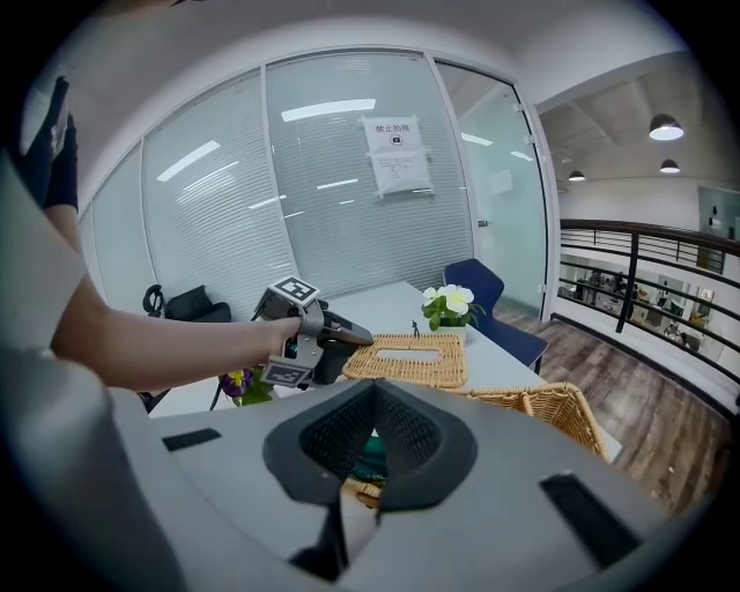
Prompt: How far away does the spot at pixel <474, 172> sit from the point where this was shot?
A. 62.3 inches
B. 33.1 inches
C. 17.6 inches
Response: A

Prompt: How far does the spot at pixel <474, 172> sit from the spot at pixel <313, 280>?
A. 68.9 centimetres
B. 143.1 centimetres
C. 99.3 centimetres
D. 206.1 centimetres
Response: D

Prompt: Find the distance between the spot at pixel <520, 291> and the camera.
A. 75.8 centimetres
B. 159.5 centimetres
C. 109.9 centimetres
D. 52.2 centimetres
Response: B

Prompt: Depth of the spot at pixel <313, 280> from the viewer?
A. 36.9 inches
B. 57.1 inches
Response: A

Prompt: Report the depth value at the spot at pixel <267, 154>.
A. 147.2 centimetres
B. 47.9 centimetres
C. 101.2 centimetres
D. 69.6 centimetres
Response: D

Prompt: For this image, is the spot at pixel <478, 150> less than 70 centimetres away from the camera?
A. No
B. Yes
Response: A

